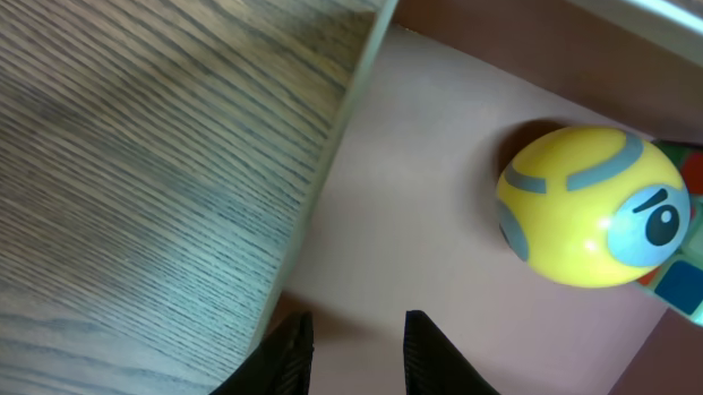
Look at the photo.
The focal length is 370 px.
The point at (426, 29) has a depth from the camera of 13.9 cm.
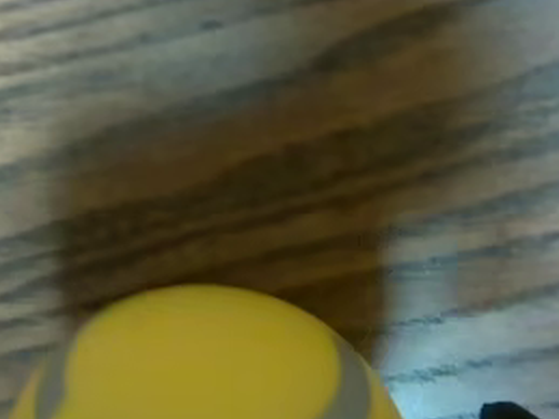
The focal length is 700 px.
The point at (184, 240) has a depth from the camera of 11.9 cm.
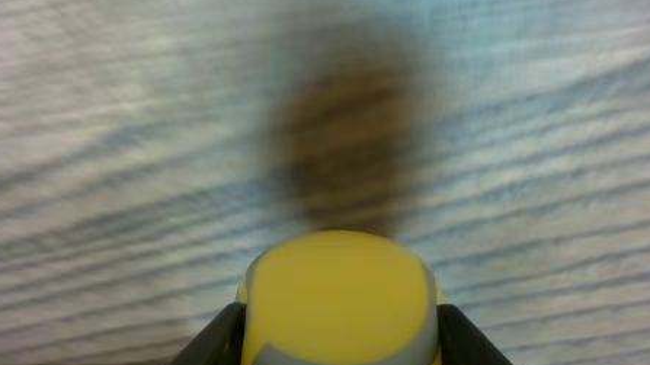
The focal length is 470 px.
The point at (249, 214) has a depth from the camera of 15.0 cm.
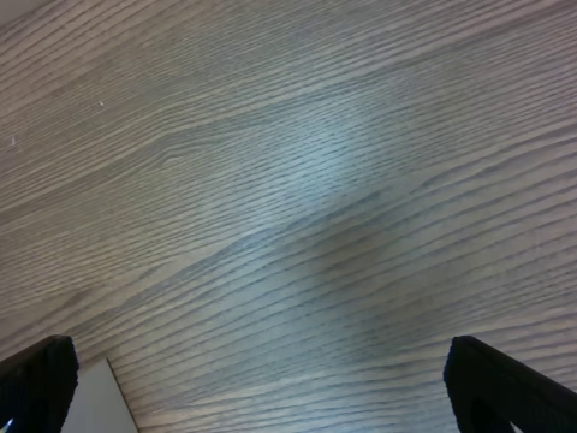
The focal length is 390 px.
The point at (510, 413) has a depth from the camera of 7.6 cm.
